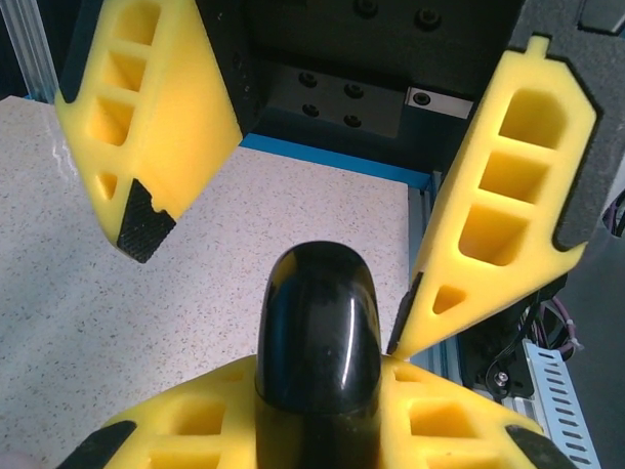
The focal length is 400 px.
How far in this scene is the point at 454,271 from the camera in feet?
0.240

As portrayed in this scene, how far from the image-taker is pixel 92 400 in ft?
1.089

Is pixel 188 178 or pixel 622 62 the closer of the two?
pixel 622 62

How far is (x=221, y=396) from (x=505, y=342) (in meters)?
0.430

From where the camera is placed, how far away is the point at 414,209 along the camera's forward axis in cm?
62.9

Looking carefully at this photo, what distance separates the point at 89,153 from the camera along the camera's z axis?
88mm

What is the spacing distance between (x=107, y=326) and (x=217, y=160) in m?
0.332

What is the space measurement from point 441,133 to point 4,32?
2.415ft

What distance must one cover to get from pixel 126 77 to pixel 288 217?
17.86 inches

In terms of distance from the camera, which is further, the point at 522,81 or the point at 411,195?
the point at 411,195

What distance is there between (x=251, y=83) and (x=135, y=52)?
50mm

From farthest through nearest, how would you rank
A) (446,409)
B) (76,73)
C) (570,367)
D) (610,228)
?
(610,228) > (570,367) > (76,73) > (446,409)

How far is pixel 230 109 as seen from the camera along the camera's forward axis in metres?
0.123

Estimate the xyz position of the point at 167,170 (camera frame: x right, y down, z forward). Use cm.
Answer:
(-3.6, -1.6, 9.8)

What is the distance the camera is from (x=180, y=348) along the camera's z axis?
0.379 metres

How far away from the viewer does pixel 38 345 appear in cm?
36.0

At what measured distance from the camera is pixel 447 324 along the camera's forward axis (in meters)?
0.073

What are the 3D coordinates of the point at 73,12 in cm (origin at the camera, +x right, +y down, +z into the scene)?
(-39.3, -36.5, 64.9)

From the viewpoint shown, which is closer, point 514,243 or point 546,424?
point 514,243

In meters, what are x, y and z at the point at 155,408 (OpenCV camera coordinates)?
(-0.026, 0.028, 0.065)

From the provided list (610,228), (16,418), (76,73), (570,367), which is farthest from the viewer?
(610,228)

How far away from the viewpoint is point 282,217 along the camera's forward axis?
0.547 m

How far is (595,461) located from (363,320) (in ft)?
1.398
